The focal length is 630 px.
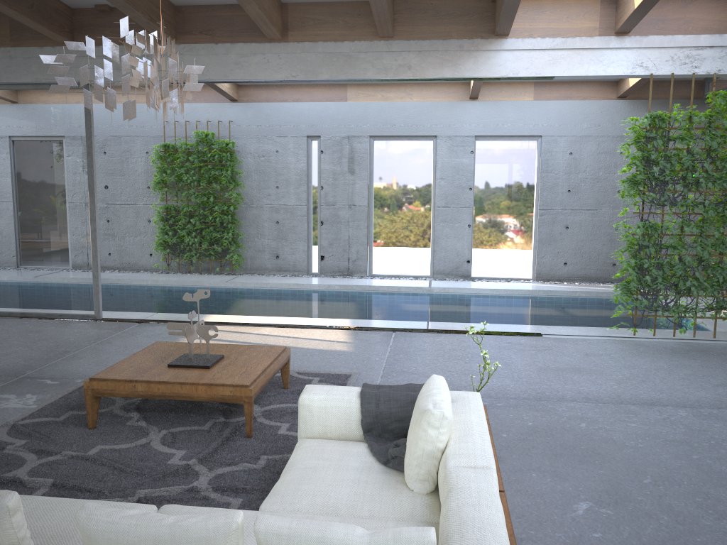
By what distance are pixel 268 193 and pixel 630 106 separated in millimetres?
6300

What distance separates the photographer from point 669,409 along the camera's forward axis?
15.1 feet

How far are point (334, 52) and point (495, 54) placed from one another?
5.47ft

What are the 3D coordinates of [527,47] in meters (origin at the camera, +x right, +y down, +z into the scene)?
(1.67, -2.29, 6.41)

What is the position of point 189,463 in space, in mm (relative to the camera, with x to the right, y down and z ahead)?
(-976, 1076, 3541)

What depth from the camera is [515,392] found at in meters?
4.93

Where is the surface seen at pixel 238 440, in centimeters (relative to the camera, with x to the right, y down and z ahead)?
(-78, 105, 392)

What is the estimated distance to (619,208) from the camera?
418 inches

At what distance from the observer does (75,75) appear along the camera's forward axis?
276 inches

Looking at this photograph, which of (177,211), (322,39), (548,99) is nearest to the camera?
(322,39)

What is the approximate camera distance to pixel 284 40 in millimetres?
6680

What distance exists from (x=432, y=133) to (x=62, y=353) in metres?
7.03

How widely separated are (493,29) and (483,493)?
5.42 meters

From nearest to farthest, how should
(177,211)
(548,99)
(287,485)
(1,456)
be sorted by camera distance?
(287,485)
(1,456)
(548,99)
(177,211)

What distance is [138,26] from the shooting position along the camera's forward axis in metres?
6.84

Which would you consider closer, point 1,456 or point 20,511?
point 20,511

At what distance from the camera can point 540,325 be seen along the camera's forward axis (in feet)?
25.3

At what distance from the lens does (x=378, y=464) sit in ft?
9.54

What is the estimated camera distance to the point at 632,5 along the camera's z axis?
5720mm

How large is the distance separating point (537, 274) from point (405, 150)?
3149mm

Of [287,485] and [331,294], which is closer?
[287,485]

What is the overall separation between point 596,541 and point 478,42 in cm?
508

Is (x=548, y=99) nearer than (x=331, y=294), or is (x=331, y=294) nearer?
(x=331, y=294)
